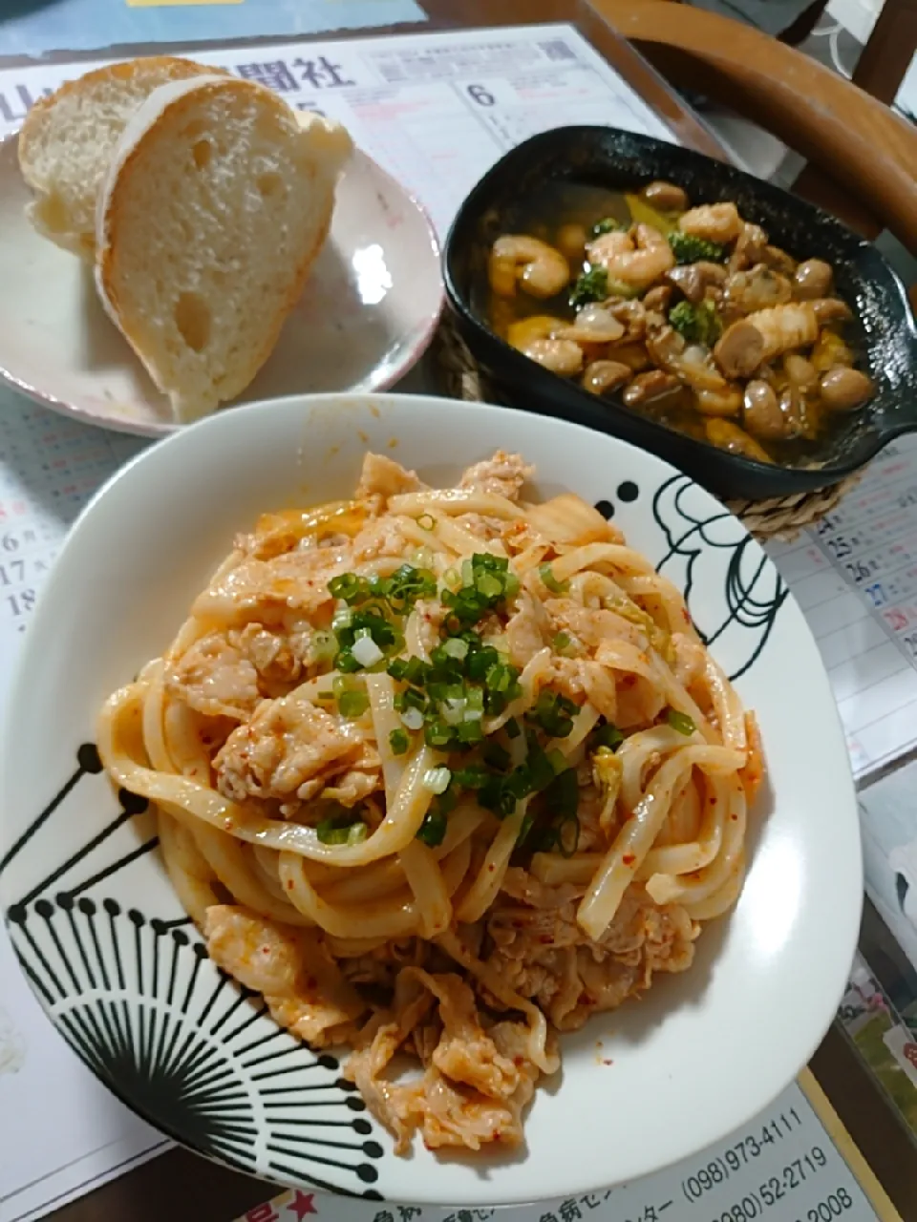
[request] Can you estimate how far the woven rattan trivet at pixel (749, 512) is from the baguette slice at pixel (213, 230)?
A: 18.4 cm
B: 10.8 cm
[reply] A
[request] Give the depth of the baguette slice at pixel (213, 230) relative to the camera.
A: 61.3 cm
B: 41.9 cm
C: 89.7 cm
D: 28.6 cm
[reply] B
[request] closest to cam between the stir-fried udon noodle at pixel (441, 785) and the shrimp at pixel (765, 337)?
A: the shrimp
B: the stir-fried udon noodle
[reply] B
